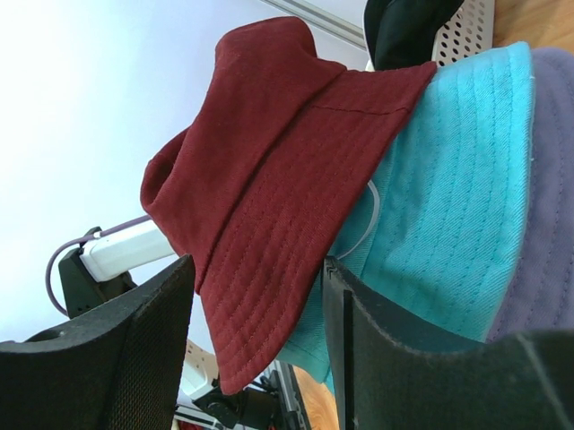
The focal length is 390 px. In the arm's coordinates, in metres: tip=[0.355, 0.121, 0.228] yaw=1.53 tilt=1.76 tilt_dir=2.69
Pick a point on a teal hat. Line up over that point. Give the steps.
Teal hat: pixel (435, 257)
Spot straight below the gripper: (265, 265)
Error right in the image ≈ 0.036 m
Error up in the image ≈ -0.016 m (measured parallel to the ground, though from here the point appears above the landing spot)
Image right, in the arm's axes = (cos(yaw), sin(yaw)) = (cos(1.53), sin(1.53)) = (0.041, 0.999)
Image up, in the arm's axes = (-sin(yaw), cos(yaw)) = (-0.999, 0.041)
Move = error right × image right + error up × image up = 0.036 × (0.041, 0.999) + (-0.016) × (-0.999, 0.041) = (0.017, 0.035) m
Goal = tip + move = (0.355, 0.121) + (0.017, 0.035) = (0.372, 0.156) m
Length of the move = √(0.017² + 0.035²) = 0.039 m
Lined up already (within 0.02 m)? 0.039 ≥ 0.02, so no
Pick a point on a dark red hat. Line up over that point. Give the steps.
Dark red hat: pixel (255, 179)
Spot straight below the gripper: (265, 265)
Error right in the image ≈ 0.021 m (measured parallel to the ground, though from here the point appears left of the landing spot)
Error up in the image ≈ 0.025 m
Image right, in the arm's axes = (cos(yaw), sin(yaw)) = (cos(1.53), sin(1.53)) = (0.041, 0.999)
Image up, in the arm's axes = (-sin(yaw), cos(yaw)) = (-0.999, 0.041)
Move = error right × image right + error up × image up = 0.021 × (0.041, 0.999) + 0.025 × (-0.999, 0.041) = (-0.024, 0.022) m
Goal = tip + move = (0.355, 0.121) + (-0.024, 0.022) = (0.331, 0.143) m
Length of the move = √((-0.024)² + 0.022²) = 0.033 m
Lined up already (within 0.02 m)? 0.033 ≥ 0.02, so no
